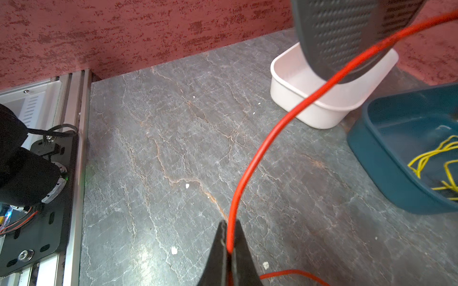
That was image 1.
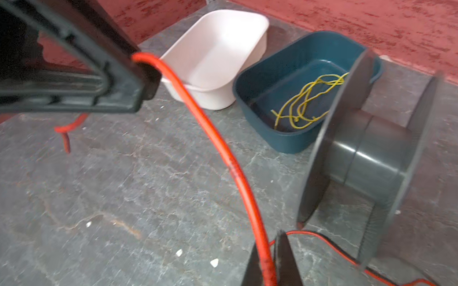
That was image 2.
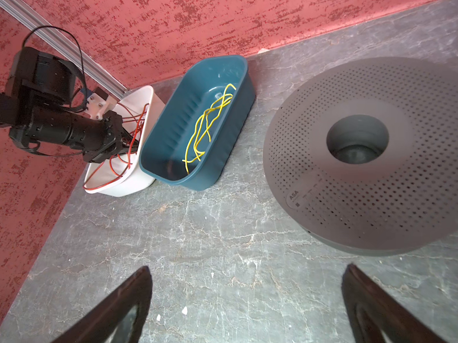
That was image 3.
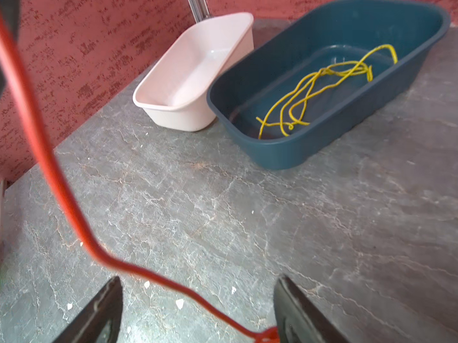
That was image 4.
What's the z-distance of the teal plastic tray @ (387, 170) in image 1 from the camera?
~21.2 centimetres
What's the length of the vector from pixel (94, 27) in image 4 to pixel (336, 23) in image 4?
~53.8 centimetres
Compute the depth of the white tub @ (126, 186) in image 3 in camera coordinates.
~40.4 centimetres
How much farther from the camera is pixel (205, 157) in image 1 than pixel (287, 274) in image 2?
20.3 centimetres
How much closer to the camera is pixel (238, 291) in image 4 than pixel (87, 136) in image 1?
9.1 centimetres
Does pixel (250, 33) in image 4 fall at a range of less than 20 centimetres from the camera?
No
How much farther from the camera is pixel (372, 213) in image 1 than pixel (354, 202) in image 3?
5.7 centimetres
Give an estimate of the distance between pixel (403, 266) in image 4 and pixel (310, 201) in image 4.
~8.5 centimetres
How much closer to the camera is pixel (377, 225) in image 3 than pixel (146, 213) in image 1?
8.1 centimetres
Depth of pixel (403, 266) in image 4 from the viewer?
~20.4 centimetres
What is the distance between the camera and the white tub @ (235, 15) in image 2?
~54.8 centimetres
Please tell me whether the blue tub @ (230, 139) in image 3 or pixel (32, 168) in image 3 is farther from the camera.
Pixel (32, 168) in image 3
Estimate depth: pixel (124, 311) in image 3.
~8.0 centimetres
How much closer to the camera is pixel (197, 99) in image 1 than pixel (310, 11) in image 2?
20.1 centimetres
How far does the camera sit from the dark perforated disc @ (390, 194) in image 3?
~15.5 centimetres
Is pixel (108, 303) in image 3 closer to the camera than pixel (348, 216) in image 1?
Yes
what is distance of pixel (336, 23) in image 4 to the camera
~34.2 centimetres
